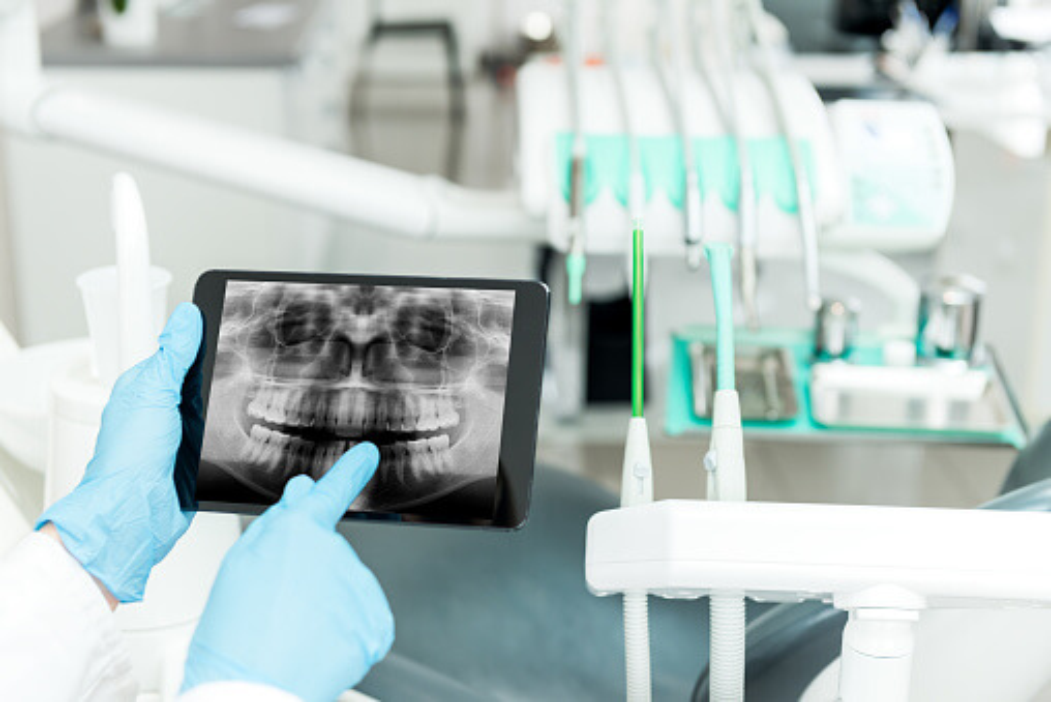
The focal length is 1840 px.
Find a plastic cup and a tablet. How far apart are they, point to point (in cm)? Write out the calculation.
Plastic cup: at (110, 315), depth ≈ 117.4 cm
Tablet: at (369, 388), depth ≈ 110.4 cm
Gap across the image ≈ 17.7 cm
Depth gap = 117.4 − 110.4 = 7.0 cm
Total distance = √(gap across the image² + depth gap²) = √(17.7² + 7.0²) = 19.0 cm
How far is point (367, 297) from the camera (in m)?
1.115
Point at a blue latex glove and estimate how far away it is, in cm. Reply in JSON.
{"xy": [133, 471], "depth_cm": 108.2}
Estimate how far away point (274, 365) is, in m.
1.111
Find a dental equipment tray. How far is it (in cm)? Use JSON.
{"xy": [838, 394], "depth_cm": 155.7}
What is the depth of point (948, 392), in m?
1.548
